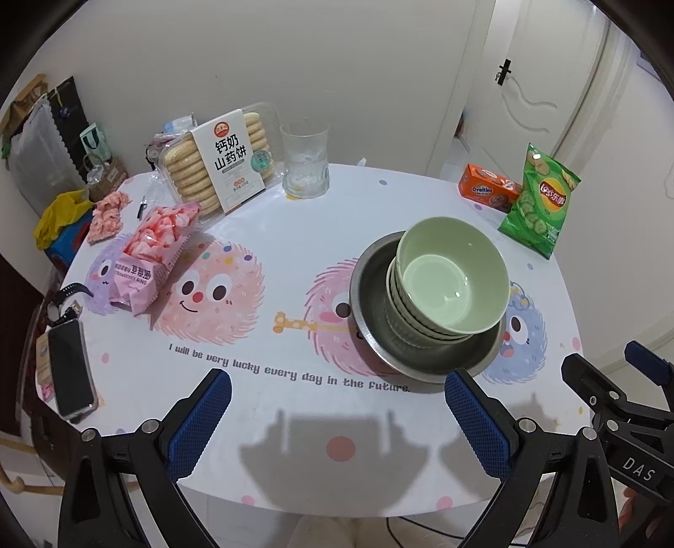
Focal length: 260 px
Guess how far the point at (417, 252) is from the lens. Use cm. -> about 26.0 centimetres
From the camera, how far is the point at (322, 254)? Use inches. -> about 13.6 inches
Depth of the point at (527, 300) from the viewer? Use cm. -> about 33.4 centimetres
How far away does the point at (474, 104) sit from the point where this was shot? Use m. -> about 1.493 metres
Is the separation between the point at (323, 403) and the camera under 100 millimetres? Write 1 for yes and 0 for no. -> 0
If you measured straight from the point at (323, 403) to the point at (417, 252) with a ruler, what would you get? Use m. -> about 0.186 metres
